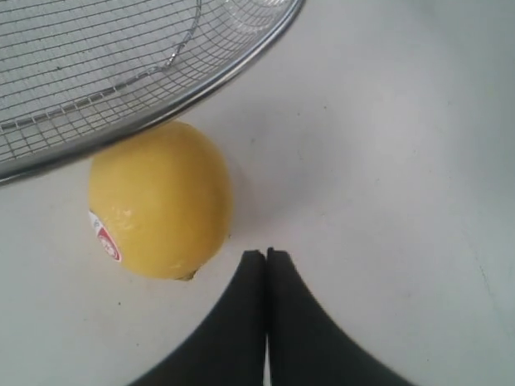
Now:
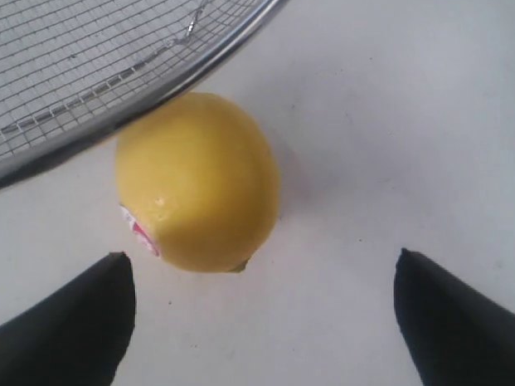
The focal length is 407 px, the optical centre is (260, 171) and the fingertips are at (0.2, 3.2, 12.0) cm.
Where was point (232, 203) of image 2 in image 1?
[190, 219]
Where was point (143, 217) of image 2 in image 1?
[111, 225]
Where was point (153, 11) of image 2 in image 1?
[139, 38]
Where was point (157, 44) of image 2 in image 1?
[140, 69]
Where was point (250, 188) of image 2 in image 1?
[208, 208]
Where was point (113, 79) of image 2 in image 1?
[94, 95]
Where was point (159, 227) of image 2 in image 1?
[123, 235]
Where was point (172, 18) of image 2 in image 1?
[157, 48]
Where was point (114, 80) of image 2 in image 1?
[95, 96]
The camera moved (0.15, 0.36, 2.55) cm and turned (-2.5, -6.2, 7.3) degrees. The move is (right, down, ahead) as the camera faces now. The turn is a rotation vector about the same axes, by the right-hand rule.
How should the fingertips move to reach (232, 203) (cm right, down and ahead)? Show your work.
Same point in image 1: (190, 219)
Lens distortion: small
Corrected for the turn = (190, 219) rotated by (2.5, 6.2, -7.3) degrees = (240, 206)
Disparity in x = 240 − 232 = 8 px, too small to triangulate
Depth ≈ 13.0 cm
Right of the camera = (x − centre x) × depth ÷ focal length = (232 − 260) × 13.0 ÷ 407 = -0.9 cm
Down from the camera = (y − centre y) × depth ÷ focal length = (203 − 171) × 13.0 ÷ 407 = 1.0 cm
From the fingertips = (right, down, depth) − fingertips = (-0.9, 1.0, 13.0) − (0.2, 3.2, 12.0) = (-1.1, -2.2, 1.0) cm
Between the fingers? no
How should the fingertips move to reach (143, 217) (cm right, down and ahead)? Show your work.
Same point in image 1: (111, 225)
Lens distortion: small
Corrected for the turn = (111, 225) rotated by (2.5, 6.2, -7.3) degrees = (166, 221)
Disparity in x = 166 − 143 = 23 px
Pixels from centre = 166 − 260 = -94 px
Depth = (focal length × move right − pixels from centre × move ahead) ÷ disparity = (407 × 0.15 − (-94) × 2.55) ÷ 23 = (61.05 − (-239.7)) ÷ 23 = 300.75 ÷ 23 = 13.1 cm
Right of the camera = (x − centre x) × depth ÷ focal length = (143 − 260) × 13.1 ÷ 407 = -3.8 cm
Down from the camera = (y − centre y) × depth ÷ focal length = (217 − 171) × 13.1 ÷ 407 = 1.5 cm
From the fingertips = (right, down, depth) − fingertips = (-3.8, 1.5, 13.1) − (0.2, 3.2, 12.0) = (-4.0, -1.7, 1.1) cm
Between the fingers? no
